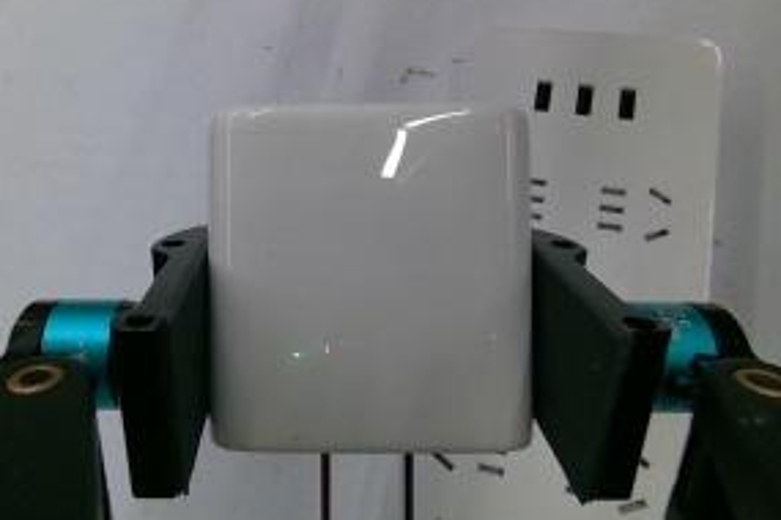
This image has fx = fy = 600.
### To keep the white plastic charger block at column 371, row 231 from colliding with the white power strip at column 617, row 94, which sideways direction in the image should it not be moved, left or right?
right

### For a vector drawn from the white power strip to the white plastic charger block at column 371, row 231 in image coordinates, does its horizontal component point right or left?
left

### With one ping from a sonar on the camera, would it pick up the echo off the white power strip after the one off the white plastic charger block at column 371, row 231?
yes

### With y measured upward from the image's bottom edge, is the y of the white plastic charger block at column 371, row 231 less than the y of the white power strip?
yes

### Turn the image upside down: which of the white power strip or the white plastic charger block at column 371, row 231 would now appear lower?
the white power strip

### Towing the white power strip and the white plastic charger block at column 371, row 231 away from the lens together, is the white power strip the trailing one?
no

